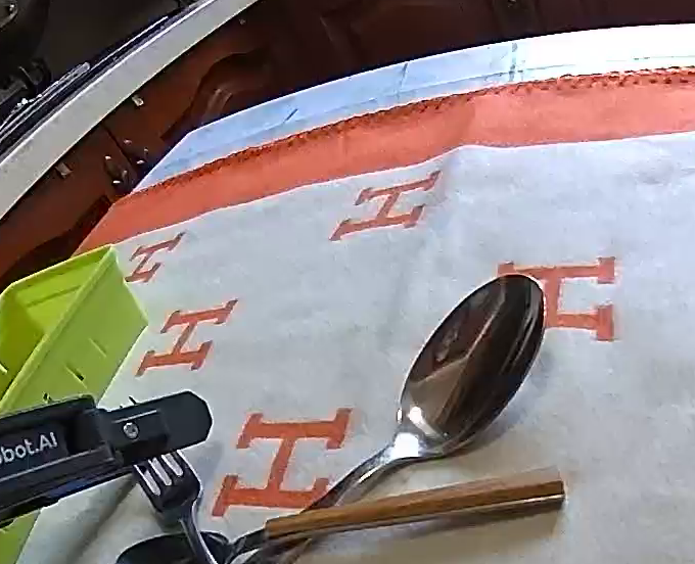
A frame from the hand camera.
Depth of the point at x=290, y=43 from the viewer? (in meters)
Approximately 0.915 m.
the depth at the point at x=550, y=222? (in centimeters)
Approximately 24.9 cm.
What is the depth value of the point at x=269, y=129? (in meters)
Approximately 0.508 m.
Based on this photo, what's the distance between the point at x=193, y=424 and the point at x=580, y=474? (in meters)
Approximately 0.130 m.
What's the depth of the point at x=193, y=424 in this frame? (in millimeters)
Approximately 210 mm.
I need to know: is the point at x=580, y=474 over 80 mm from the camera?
Yes.
